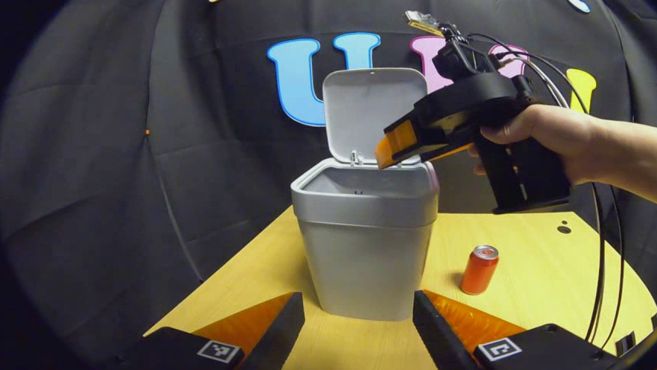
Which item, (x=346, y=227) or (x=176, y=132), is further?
(x=176, y=132)

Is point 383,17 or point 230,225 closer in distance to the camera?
point 383,17

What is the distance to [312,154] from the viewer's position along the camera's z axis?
0.766m

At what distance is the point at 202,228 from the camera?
0.841 m

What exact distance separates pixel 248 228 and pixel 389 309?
784mm

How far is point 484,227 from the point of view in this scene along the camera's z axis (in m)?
0.650

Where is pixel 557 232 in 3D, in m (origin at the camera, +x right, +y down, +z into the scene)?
(0.753, 0.187, 0.527)

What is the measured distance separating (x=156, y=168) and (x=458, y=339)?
86.9 cm

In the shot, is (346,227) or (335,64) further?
(335,64)

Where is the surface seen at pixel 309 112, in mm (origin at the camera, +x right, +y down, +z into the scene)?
(-60, -240, 689)

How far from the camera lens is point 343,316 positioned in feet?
1.352

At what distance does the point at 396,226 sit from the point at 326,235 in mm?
98

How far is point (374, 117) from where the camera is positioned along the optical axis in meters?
0.425

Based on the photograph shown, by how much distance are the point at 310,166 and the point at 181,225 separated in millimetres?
541

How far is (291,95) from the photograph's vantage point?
0.673m

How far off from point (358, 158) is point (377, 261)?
0.232 meters

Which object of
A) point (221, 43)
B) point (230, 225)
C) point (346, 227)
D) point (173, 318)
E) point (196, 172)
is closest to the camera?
point (346, 227)

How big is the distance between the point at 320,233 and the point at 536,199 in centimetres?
26.6

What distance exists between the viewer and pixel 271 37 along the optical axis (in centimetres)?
59.3

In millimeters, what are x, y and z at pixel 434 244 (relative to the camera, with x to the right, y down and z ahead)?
(293, 190, 617)

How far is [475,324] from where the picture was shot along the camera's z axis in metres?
0.083

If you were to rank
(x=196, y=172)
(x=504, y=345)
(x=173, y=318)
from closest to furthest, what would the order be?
(x=504, y=345)
(x=173, y=318)
(x=196, y=172)

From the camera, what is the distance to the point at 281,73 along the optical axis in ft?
2.102
